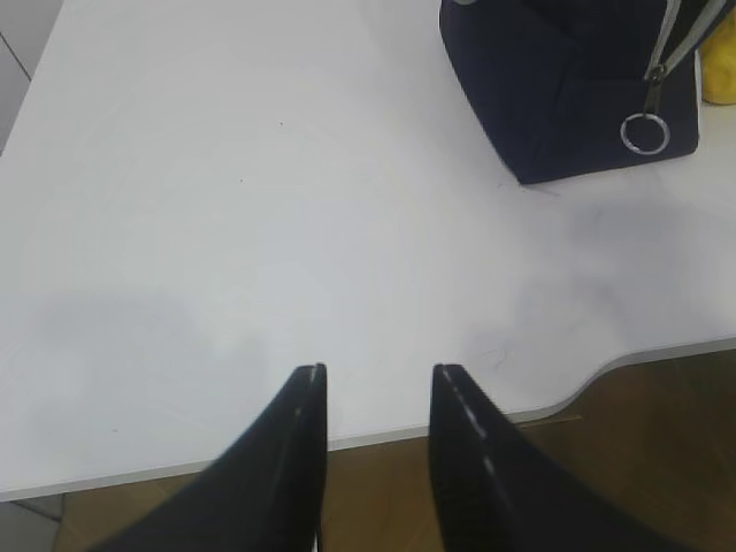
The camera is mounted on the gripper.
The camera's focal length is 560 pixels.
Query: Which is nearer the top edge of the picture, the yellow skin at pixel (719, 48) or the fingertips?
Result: The yellow skin at pixel (719, 48).
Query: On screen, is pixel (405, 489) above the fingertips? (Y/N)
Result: N.
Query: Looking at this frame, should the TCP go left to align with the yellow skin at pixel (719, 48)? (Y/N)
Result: N.
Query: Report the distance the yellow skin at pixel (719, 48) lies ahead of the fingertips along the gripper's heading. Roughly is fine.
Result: 33 centimetres.
